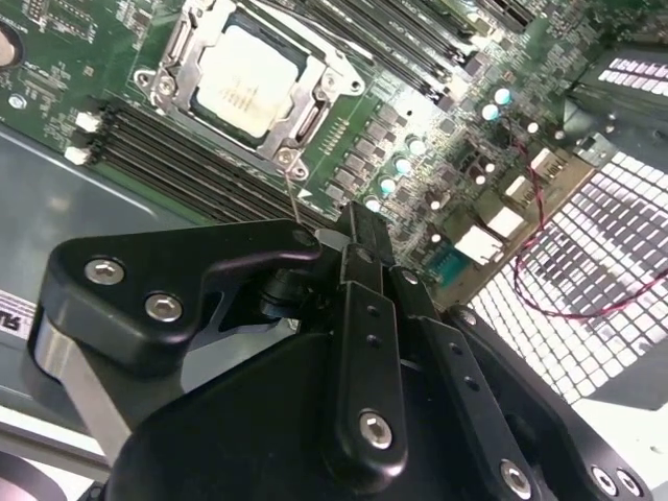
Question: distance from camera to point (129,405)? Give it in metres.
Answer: 0.063

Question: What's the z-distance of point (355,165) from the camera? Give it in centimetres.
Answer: 23.0

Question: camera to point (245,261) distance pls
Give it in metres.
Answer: 0.094

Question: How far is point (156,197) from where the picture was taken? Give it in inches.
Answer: 9.6

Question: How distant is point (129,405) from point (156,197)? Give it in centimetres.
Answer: 20.3

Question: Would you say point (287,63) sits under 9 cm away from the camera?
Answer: no

